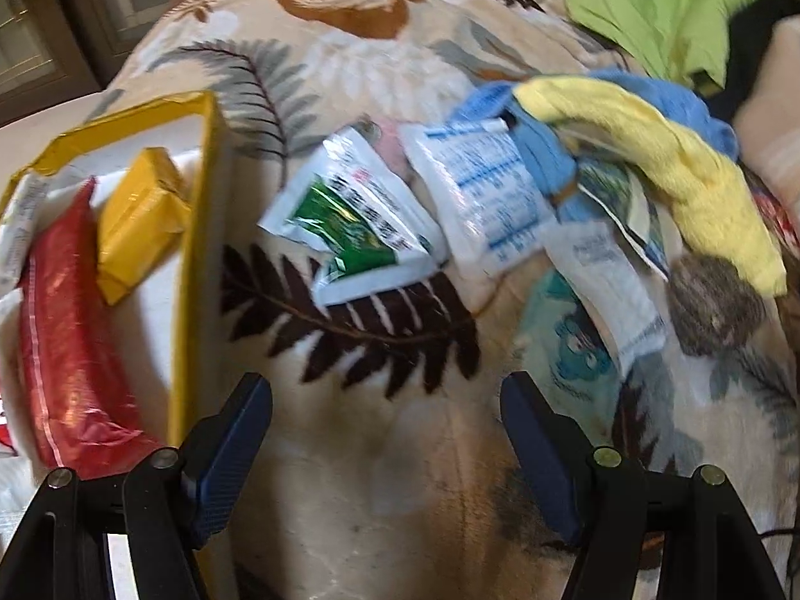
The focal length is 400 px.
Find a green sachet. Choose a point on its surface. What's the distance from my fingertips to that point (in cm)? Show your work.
Where the fingertips would meet: at (384, 378), depth: about 13.1 cm
Green sachet: at (353, 220), depth: about 17.8 cm
Ahead = object depth - fingertip depth = 17.8 - 13.1 = 4.7 cm
Right of the fingertips: about -1.4 cm
Down from the fingertips: about -6.0 cm
Total distance = sqrt(ahead^2 + right^2 + down^2) = sqrt(4.7^2 + (-1.4)^2 + (-6.0)^2) = 7.7 cm
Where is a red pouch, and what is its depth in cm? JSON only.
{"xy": [67, 342], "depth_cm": 13.4}
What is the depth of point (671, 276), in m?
0.169
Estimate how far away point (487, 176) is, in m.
0.185
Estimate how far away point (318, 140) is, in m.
0.222
